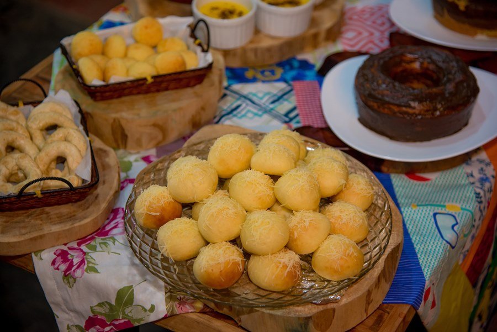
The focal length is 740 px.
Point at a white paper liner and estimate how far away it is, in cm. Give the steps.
Location: (168, 31)
Edge pixels: (66, 48), (210, 52)
Apparent size = √((210 − 66)² + (52 − 48)²) = 144 px
Real size ≈ 27.3 cm
Distance from the camera = focal length × real size / apparent size = 740 × 27.3 / 144 = 140.3 cm
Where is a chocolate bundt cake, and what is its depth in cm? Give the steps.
Location: (415, 93)
Edge pixels: (355, 93), (477, 94)
Apparent size = √((477 − 355)² + (94 − 93)²) = 122 px
Real size ≈ 20.2 cm
Distance from the camera = focal length × real size / apparent size = 740 × 20.2 / 122 = 122.5 cm
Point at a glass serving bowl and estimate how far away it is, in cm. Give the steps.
Location: (243, 285)
Edge pixels: (126, 234), (382, 252)
Apparent size = √((382 − 126)² + (252 − 234)²) = 257 px
Real size ≈ 34.5 cm
Distance from the camera = focal length × real size / apparent size = 740 × 34.5 / 257 = 99.3 cm
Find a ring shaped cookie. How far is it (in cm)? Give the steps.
Location: (46, 123)
Edge pixels: (28, 131), (71, 119)
Apparent size = √((71 − 28)² + (131 − 119)²) = 45 px
Real size ≈ 7.2 cm
Distance from the camera = focal length × real size / apparent size = 740 × 7.2 / 45 = 118.4 cm
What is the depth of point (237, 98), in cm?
141.6
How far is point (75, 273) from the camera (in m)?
1.088
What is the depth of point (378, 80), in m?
1.241
